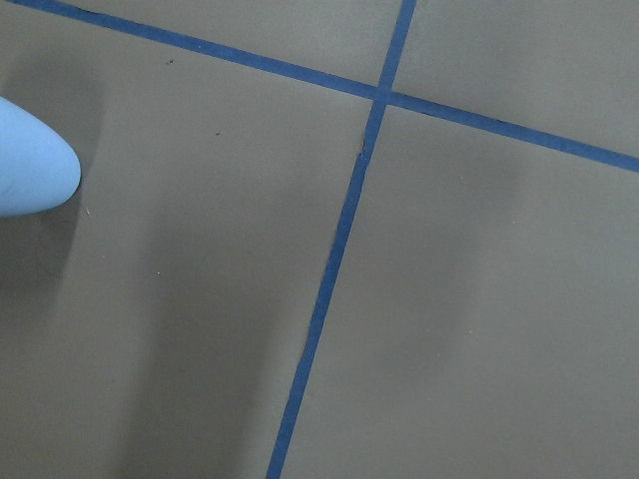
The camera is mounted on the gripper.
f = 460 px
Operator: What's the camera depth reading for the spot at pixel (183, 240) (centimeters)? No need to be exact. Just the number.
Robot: 34
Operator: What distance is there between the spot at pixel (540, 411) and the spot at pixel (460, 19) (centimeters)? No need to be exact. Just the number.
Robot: 30
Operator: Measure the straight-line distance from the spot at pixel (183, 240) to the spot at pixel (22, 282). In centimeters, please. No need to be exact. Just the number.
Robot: 13
